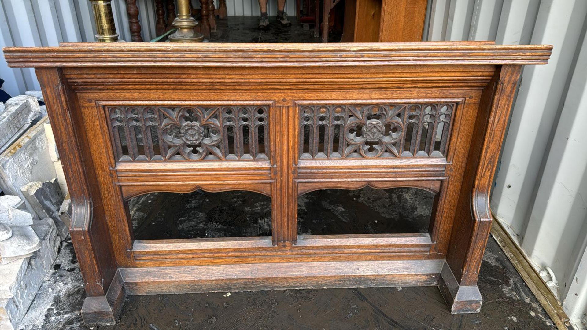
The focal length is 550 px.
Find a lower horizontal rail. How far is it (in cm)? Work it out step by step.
Position in the image: (281, 276)
Edge pixels: (124, 280), (441, 269)
Size in pixels = √((441 - 124)² + (280 - 269)²) = 317 px
Real size ≈ 97.0 cm
Depth = focal length · real size / size in pixels = 550 · 97.0 / 317 = 168.3 cm
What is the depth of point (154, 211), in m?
2.05
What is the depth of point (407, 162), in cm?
152.0
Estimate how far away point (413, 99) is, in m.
1.44
